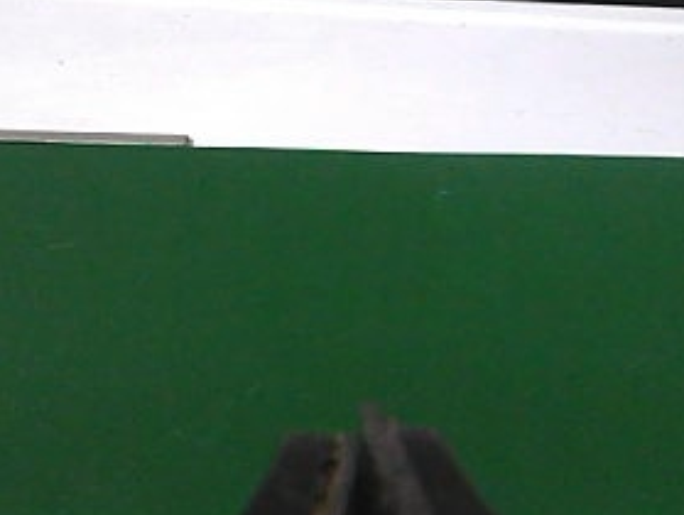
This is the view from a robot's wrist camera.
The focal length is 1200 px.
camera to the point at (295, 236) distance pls about 35.7 centimeters
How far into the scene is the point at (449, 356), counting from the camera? about 33.0 centimeters
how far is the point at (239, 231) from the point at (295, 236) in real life about 1.7 centimeters
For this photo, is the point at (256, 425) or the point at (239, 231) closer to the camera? the point at (256, 425)
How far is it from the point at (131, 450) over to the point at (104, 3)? about 29.2 centimeters
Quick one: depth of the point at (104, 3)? about 53.9 centimeters
